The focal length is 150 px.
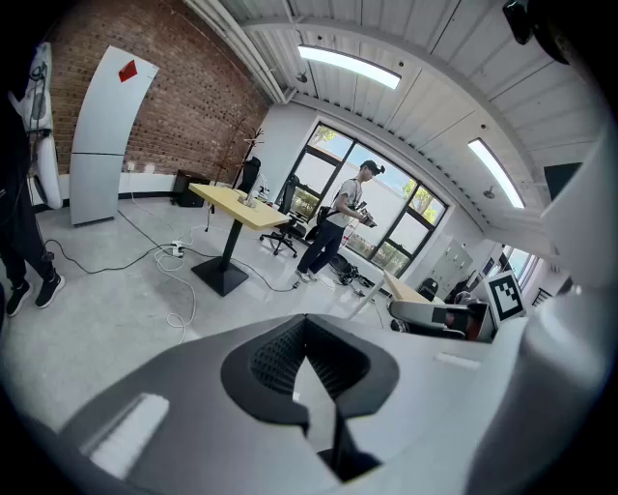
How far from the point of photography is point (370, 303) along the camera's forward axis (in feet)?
7.66

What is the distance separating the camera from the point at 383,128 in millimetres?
2195

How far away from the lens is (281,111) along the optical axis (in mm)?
2623

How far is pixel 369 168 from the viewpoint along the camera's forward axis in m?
1.49

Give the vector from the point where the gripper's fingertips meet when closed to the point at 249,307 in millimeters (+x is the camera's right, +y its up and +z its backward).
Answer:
(-478, -488, -1013)

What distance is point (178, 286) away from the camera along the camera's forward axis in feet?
2.90

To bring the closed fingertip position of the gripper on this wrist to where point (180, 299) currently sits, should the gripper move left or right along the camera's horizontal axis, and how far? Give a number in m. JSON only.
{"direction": "left", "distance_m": 0.912}

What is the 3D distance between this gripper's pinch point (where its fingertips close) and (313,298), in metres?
1.72

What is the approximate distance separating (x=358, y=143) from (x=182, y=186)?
11.429ft

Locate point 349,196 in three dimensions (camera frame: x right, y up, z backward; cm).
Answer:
(48.1, 52.0, -152.2)

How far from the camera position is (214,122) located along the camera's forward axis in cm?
178.3

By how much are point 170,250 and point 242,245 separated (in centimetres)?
92.4

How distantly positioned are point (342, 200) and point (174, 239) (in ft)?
6.11

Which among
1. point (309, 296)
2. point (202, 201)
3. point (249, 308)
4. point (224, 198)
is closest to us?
point (224, 198)

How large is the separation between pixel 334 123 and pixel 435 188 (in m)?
2.56

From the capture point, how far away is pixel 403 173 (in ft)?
8.88

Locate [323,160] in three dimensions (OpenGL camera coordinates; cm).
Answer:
(39.9, 190.1, -301.0)

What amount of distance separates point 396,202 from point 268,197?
2870 millimetres

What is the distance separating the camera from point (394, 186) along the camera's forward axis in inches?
110.64

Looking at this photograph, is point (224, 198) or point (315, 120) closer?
point (224, 198)

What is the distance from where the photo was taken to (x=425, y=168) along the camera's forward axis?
2.22 meters

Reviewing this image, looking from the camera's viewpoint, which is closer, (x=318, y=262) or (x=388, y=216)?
(x=318, y=262)

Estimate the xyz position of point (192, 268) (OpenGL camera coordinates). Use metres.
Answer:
(-1.000, -0.217, -1.092)

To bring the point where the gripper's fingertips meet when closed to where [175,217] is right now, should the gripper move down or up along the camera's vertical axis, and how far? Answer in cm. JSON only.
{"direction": "up", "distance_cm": 40.9}

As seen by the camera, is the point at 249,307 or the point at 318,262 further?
the point at 318,262

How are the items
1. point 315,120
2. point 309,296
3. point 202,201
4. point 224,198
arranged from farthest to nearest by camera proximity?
1. point 315,120
2. point 202,201
3. point 309,296
4. point 224,198

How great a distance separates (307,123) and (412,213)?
3.06m
